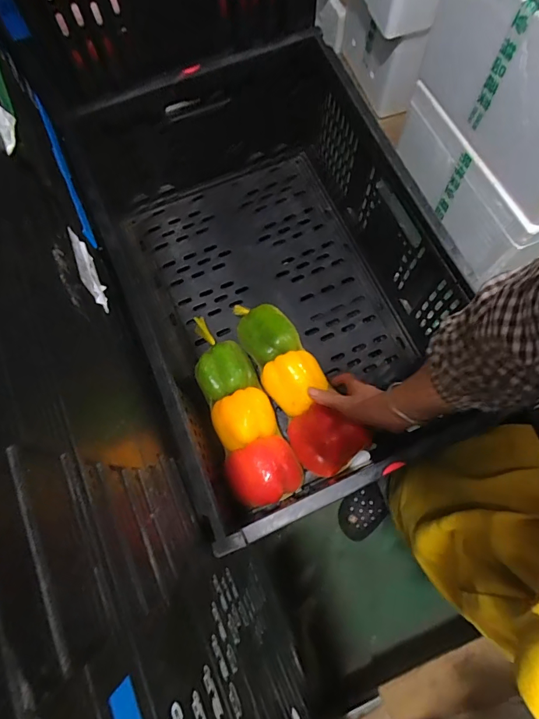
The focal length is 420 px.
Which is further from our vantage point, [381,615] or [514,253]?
[381,615]

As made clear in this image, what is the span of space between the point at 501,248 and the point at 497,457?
0.741 meters

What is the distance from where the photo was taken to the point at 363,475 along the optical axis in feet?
1.411

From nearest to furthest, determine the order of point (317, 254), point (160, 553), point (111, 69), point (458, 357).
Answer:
1. point (160, 553)
2. point (458, 357)
3. point (111, 69)
4. point (317, 254)

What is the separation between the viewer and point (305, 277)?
73.7 cm

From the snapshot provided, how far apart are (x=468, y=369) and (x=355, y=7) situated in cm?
141.7

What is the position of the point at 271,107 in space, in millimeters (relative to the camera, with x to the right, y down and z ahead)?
(4, -398, 671)

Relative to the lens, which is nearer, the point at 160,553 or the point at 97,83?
the point at 160,553

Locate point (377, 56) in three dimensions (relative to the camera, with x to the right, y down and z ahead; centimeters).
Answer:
(31.1, -87.0, 122.1)

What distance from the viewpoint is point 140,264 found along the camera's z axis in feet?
2.472

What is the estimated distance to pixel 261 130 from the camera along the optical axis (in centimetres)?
72.2

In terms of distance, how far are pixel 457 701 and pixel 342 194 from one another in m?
0.999

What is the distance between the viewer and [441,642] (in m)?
1.075

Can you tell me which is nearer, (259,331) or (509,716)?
(259,331)

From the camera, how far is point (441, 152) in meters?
1.059

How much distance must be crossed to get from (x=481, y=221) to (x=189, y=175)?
27.75 inches

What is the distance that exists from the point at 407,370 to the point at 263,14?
564 mm

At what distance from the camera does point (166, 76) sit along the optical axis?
605 millimetres

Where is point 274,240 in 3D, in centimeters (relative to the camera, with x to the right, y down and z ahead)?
(0.8, -21.4, 76.6)

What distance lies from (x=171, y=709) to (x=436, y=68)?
126.0 cm

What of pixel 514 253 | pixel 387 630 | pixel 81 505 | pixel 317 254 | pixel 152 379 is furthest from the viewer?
pixel 387 630

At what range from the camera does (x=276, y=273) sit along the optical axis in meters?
0.742

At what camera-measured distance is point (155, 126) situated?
69.2 centimetres
